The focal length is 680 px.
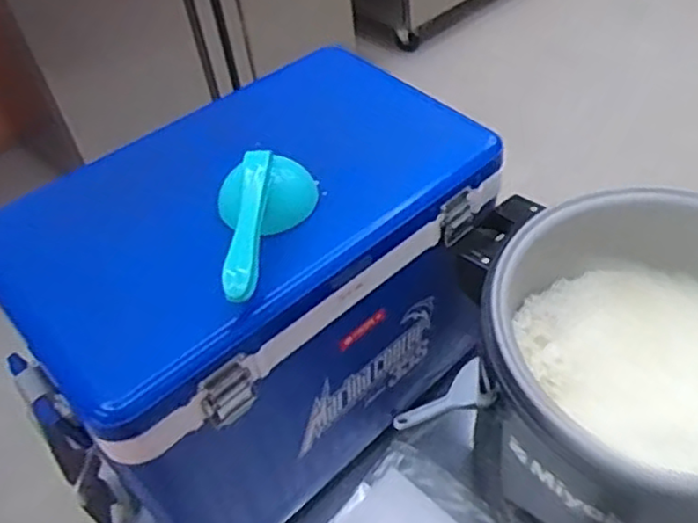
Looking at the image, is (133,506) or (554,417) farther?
(133,506)

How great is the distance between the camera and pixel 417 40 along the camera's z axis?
9.222 ft

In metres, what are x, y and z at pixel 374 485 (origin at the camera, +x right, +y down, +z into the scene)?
(0.037, 0.274, 0.866)

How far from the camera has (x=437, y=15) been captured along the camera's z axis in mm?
2779

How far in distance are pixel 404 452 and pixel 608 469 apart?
1.205 ft

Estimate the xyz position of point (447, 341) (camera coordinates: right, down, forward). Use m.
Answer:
(0.132, 0.102, 0.886)

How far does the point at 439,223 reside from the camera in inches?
27.88

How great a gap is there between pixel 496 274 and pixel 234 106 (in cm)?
36.8

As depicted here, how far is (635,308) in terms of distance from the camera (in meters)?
0.771

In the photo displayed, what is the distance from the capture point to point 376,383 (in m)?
0.803

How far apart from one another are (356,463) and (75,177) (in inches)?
18.72

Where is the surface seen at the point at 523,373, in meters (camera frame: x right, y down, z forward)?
(0.162, 0.101, 0.618)

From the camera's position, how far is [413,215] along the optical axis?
681 mm

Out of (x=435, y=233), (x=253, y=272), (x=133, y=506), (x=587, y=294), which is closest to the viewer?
(x=253, y=272)

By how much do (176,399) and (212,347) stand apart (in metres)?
0.048

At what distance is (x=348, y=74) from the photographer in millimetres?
819

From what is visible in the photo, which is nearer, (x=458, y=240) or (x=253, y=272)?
(x=253, y=272)

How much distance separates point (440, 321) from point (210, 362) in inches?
13.36

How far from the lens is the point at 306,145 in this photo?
0.826 m

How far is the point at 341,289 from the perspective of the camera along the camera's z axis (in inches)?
25.72

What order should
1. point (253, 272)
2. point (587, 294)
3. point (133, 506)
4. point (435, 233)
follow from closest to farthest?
point (253, 272) < point (435, 233) < point (587, 294) < point (133, 506)

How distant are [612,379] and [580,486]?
0.175 metres

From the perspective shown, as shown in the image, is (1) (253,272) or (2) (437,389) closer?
(1) (253,272)
